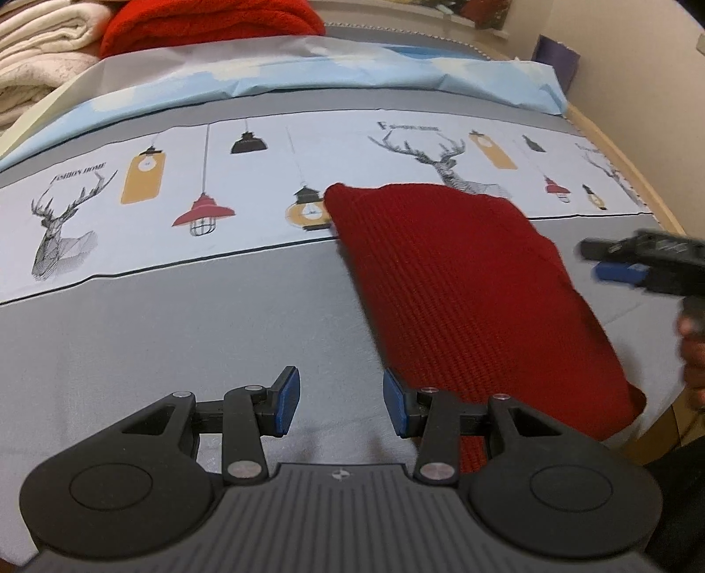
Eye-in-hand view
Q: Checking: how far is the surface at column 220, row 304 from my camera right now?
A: 31.7 cm
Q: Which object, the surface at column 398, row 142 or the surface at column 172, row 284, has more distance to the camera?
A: the surface at column 398, row 142
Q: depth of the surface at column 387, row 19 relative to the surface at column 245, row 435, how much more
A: 93.2 cm
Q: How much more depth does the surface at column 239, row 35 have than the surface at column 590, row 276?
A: 16.9 cm
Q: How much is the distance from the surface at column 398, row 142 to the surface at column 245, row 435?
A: 55.4 cm
